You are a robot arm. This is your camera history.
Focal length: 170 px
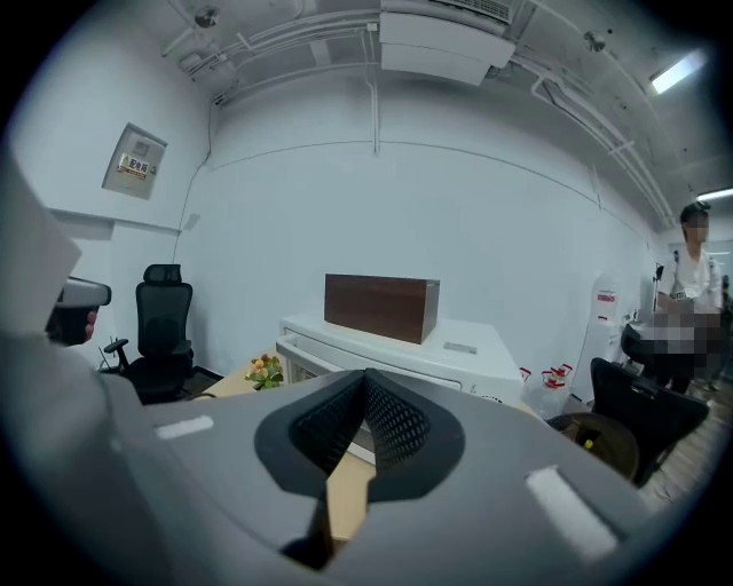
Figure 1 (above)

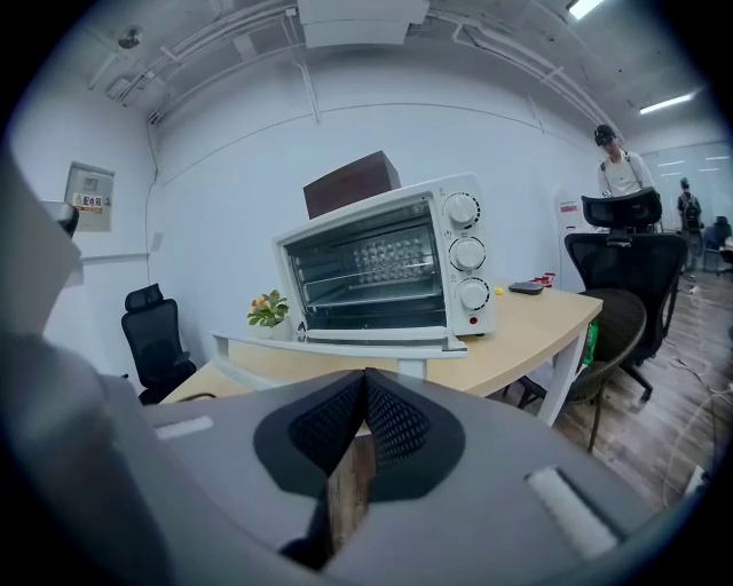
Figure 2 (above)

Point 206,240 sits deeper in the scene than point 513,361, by 898 mm.
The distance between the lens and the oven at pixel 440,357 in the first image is 202 mm.
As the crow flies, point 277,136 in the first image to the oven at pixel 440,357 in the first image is 1932 mm.
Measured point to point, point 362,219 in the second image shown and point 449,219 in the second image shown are 143 mm apart.
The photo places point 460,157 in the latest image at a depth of 1105 mm.
